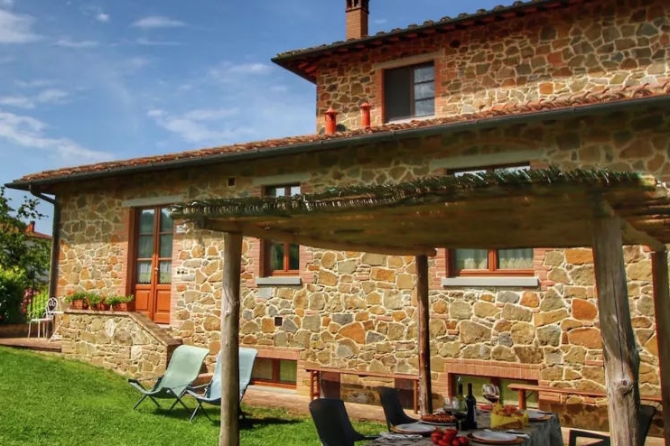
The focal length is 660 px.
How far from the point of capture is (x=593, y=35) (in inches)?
400

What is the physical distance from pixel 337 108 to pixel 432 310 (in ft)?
15.5

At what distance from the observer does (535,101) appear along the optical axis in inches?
405

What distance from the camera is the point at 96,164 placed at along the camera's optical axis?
1135cm

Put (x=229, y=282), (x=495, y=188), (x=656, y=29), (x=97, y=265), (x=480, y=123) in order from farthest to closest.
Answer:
(x=97, y=265), (x=656, y=29), (x=480, y=123), (x=229, y=282), (x=495, y=188)

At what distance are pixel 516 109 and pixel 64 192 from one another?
8312 mm

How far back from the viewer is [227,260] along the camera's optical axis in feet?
13.3

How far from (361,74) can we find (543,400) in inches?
258

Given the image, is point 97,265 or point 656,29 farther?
point 97,265

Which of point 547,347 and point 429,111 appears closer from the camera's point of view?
point 547,347

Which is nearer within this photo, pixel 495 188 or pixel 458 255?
pixel 495 188

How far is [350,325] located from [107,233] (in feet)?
16.5

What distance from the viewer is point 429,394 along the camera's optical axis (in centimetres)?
640

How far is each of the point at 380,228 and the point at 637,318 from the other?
4271 millimetres

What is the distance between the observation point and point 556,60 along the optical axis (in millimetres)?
10379

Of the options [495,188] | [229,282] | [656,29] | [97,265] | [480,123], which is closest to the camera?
[495,188]

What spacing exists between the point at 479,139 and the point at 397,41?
3.47 meters

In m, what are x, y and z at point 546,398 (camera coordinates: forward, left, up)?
(7.73, -2.37, -1.99)

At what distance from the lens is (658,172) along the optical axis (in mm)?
7769

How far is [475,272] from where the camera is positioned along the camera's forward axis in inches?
346

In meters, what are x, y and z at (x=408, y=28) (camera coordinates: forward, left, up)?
(11.03, -1.18, 3.24)

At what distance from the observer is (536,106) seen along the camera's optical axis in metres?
8.28

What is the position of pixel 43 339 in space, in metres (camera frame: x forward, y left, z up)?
(11.97, 5.54, -2.21)
